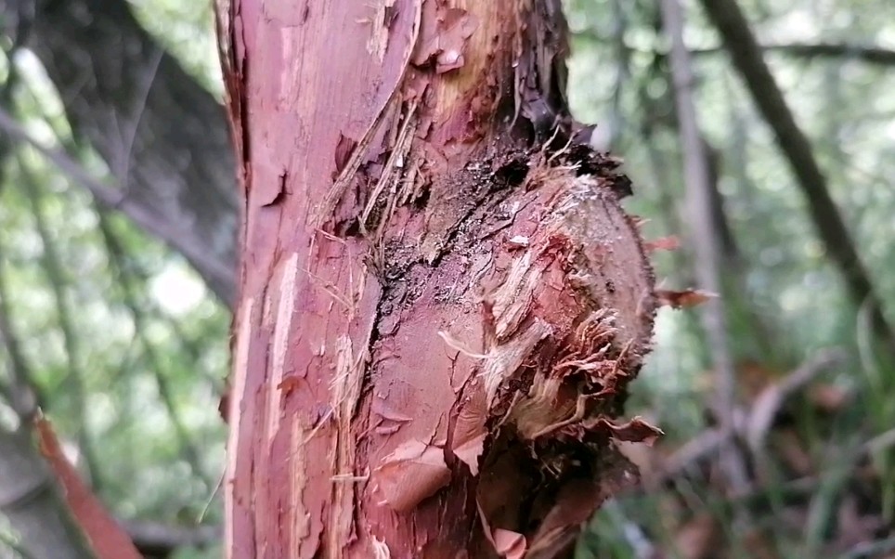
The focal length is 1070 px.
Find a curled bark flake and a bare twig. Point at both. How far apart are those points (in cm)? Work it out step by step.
Curled bark flake: pixel (410, 474), depth ≈ 34.1 cm
Bare twig: pixel (65, 321), depth ≈ 74.2 cm
Difference in the image plane ≈ 25.4 cm
Depth difference = 74.2 − 34.1 = 40.1 cm
Straight-line distance = √(difference in the image plane² + depth difference²) = √(25.4² + 40.1²) = 47.5 cm
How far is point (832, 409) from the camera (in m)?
0.785
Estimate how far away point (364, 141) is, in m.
0.357
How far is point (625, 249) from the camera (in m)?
0.371
